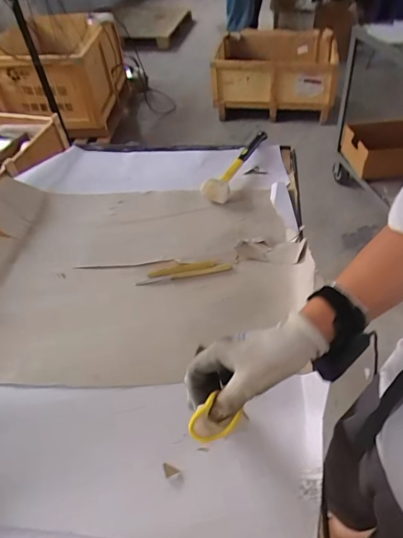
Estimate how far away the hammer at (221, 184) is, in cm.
96.1
